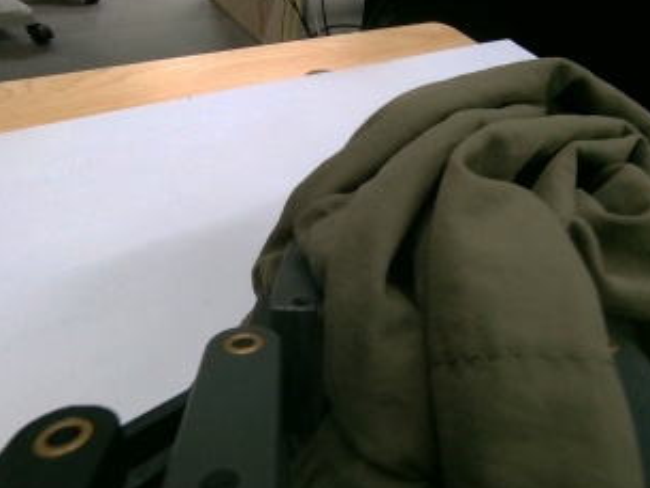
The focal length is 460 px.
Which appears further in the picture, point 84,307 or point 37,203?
point 37,203

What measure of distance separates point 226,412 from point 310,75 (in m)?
0.384

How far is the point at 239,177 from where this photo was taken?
303 mm

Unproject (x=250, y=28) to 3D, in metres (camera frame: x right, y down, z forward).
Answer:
(-0.273, -0.790, 1.704)

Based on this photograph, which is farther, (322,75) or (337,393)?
(322,75)

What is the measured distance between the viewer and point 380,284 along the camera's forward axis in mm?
75

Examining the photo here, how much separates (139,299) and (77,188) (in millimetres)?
90

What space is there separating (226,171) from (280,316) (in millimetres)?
240

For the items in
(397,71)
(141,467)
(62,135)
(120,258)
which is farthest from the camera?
(397,71)

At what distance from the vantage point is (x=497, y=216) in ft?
0.233

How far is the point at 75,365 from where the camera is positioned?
20.5 centimetres

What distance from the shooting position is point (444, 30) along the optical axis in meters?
0.575

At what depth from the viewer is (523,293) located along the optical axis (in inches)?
2.46

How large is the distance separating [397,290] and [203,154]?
262 millimetres

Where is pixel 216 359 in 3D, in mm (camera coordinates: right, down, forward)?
(-17, 18, 72)

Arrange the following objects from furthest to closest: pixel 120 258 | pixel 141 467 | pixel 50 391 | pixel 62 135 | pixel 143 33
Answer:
pixel 143 33, pixel 62 135, pixel 120 258, pixel 50 391, pixel 141 467

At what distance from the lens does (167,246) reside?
257 mm

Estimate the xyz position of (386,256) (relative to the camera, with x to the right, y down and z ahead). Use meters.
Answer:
(0.010, 0.002, 0.077)

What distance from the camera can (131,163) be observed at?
29.6 centimetres

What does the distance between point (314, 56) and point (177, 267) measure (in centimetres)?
30.9

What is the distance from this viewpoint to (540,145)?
0.295 feet

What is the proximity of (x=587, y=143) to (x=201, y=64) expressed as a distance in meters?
0.399

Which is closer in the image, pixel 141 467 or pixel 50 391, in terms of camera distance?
pixel 141 467
